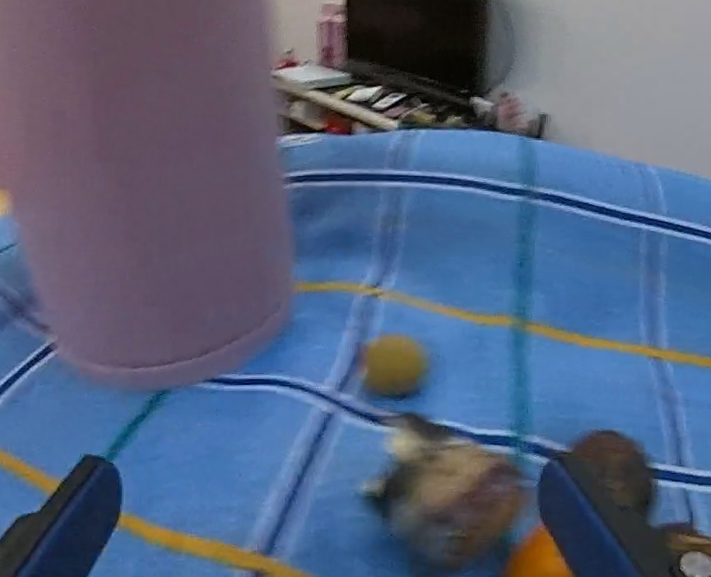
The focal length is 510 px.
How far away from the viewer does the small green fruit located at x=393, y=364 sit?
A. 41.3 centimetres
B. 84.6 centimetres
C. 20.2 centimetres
C. 20.2 centimetres
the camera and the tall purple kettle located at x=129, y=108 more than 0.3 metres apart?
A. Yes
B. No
B. No
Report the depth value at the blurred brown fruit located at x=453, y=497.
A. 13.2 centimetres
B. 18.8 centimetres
A. 13.2 centimetres
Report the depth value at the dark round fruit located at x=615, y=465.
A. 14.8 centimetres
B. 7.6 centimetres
A. 14.8 centimetres
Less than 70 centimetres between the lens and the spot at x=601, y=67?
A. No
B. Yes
A. No
